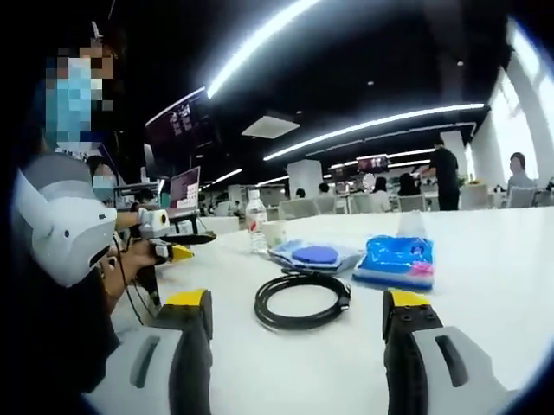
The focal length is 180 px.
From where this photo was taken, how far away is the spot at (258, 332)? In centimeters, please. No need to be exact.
approx. 17 cm
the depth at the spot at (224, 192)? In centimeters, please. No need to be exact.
approx. 564 cm
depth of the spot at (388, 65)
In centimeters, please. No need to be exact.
approx. 217 cm
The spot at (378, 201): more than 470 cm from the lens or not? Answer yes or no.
no
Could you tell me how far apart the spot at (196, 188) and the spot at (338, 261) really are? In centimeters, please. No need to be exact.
approx. 88 cm
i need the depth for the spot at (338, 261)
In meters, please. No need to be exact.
approx. 0.34 m
